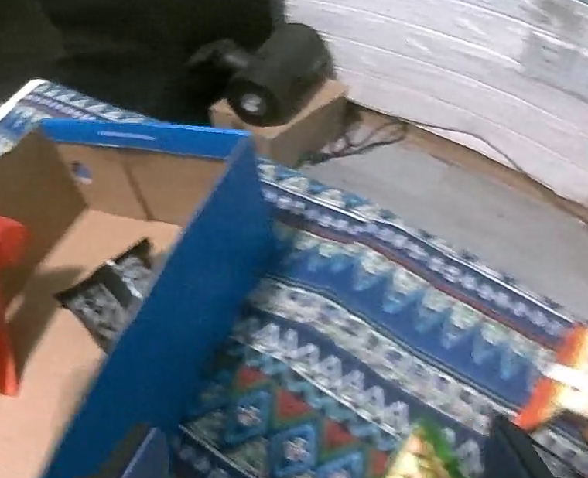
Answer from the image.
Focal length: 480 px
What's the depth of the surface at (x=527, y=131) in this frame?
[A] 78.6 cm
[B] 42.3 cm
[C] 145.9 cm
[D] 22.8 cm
[A]

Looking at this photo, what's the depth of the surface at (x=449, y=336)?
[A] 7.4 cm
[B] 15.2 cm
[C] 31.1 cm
[C]

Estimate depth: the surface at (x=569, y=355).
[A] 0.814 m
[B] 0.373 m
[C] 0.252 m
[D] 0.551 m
[C]

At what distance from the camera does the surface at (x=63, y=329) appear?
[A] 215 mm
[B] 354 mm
[B]

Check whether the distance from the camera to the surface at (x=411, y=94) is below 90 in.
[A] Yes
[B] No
[A]

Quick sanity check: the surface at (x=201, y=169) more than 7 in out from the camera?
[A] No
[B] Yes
[B]

